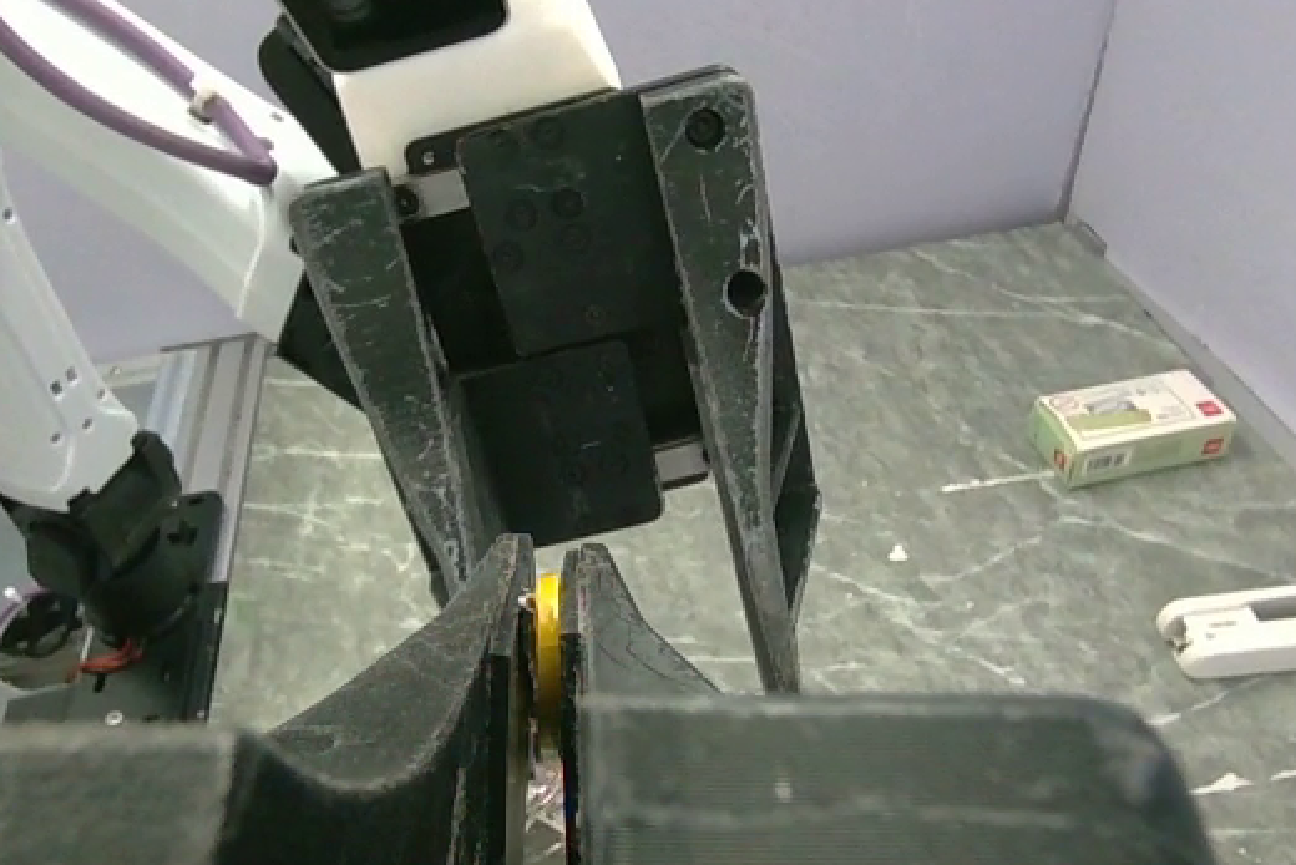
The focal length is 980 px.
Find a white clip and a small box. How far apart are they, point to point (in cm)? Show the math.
White clip: at (1287, 629), depth ≈ 52.0 cm
Small box: at (1127, 430), depth ≈ 62.5 cm
Difference across the image ≈ 11.1 cm
Depth difference = 62.5 − 52.0 = 10.5 cm
Total distance = √(difference across the image² + depth difference²) = √(11.1² + 10.5²) = 15.3 cm
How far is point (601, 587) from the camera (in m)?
0.12
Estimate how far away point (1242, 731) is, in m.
0.51
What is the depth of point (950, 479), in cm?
65.8
